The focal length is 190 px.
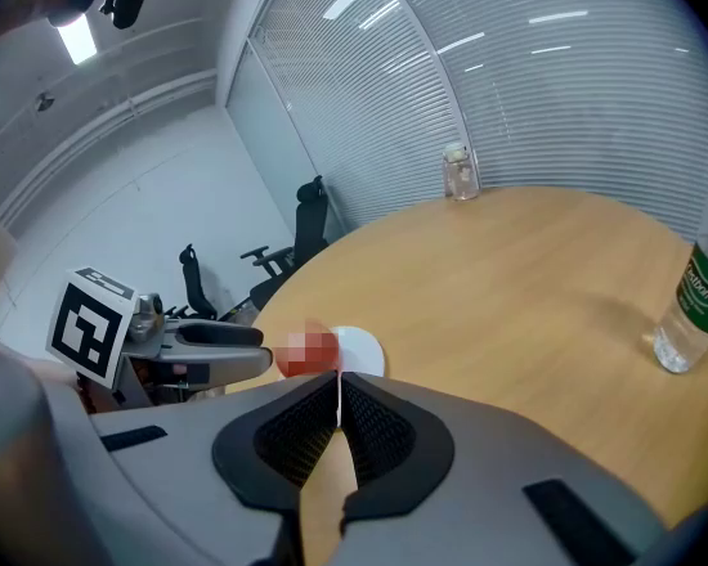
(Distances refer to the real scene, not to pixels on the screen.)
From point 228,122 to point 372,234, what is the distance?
2357mm

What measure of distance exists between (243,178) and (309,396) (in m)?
2.401

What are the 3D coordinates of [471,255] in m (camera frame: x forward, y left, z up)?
(0.325, -0.214, 0.049)

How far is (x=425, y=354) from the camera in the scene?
0.215 meters

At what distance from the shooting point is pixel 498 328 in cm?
19.6

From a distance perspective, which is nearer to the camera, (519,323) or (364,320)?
(519,323)

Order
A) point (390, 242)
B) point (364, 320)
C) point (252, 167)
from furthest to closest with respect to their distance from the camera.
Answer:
point (252, 167)
point (390, 242)
point (364, 320)

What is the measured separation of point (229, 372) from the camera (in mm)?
141

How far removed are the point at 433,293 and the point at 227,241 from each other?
2229 millimetres

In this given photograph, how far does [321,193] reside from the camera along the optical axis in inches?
49.55

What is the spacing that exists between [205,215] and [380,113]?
1.947 m

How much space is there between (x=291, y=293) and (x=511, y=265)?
1.541 ft

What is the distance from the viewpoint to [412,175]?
0.877 meters

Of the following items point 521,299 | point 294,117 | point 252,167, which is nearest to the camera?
point 521,299

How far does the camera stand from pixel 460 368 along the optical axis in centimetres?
18.3

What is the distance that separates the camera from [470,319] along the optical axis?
22.5 centimetres

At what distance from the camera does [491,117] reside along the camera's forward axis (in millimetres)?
482

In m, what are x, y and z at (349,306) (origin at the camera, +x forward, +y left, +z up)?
(0.348, 0.008, -0.043)

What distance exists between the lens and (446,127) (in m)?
0.625

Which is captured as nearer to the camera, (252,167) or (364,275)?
(364,275)

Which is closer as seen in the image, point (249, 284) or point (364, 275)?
point (364, 275)

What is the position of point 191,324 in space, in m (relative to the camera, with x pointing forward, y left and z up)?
(0.173, 0.179, -0.048)

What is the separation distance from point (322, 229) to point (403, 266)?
943mm
